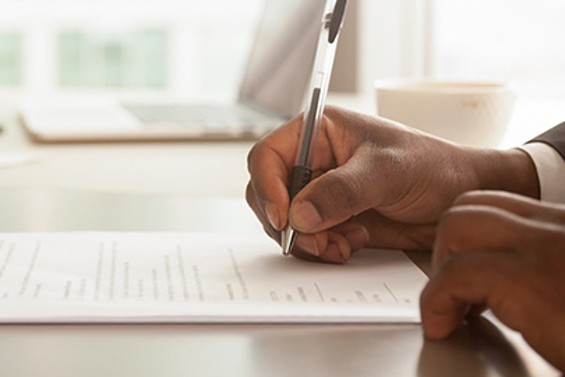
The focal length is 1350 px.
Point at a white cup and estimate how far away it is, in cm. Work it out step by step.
Pixel: (449, 108)
Opposite edges: (377, 97), (509, 117)
Apparent size = √((509 - 377)² + (117 - 97)²) = 134 px
Real size ≈ 10.0 cm
Depth = focal length · real size / apparent size = 1350 · 10.0 / 134 = 100.7 cm
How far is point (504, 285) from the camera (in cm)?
59.9
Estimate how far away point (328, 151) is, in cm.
78.9
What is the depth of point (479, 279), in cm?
60.3
